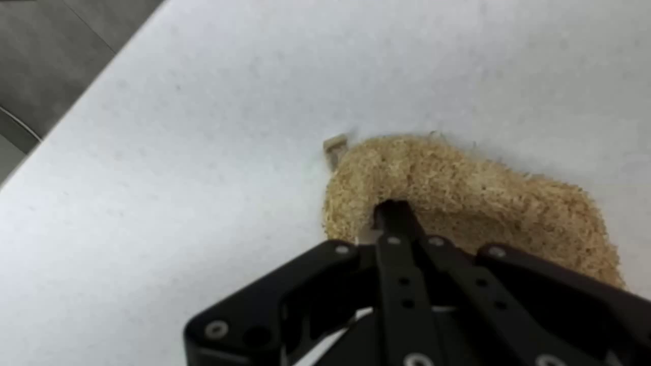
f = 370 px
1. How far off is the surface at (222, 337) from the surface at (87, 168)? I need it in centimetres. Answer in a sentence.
I get 14.0 cm.
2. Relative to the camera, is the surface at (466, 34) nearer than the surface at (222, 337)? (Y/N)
N
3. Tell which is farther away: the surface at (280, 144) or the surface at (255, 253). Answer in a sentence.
The surface at (255, 253) is farther.
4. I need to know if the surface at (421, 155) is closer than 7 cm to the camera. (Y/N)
N
